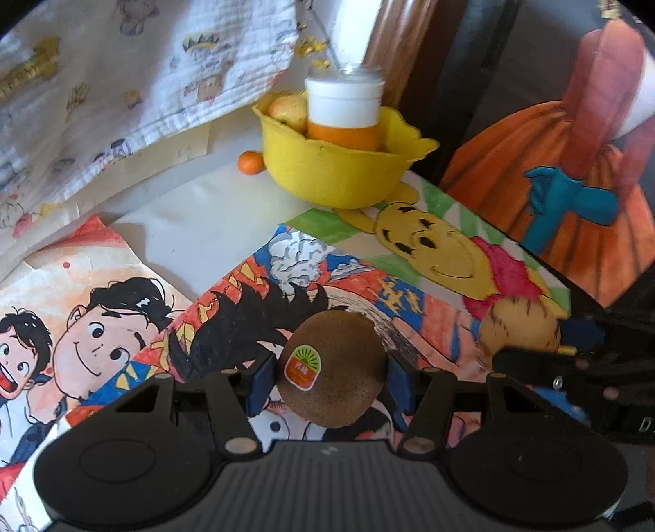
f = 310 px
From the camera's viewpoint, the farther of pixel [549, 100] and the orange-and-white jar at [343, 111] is pixel [549, 100].
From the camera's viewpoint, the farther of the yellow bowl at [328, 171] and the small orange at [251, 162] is the small orange.
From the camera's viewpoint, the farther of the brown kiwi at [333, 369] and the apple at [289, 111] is the apple.
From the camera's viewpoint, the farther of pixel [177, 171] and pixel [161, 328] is pixel [177, 171].
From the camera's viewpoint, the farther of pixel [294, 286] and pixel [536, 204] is pixel [536, 204].
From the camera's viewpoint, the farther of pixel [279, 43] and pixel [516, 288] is pixel [516, 288].
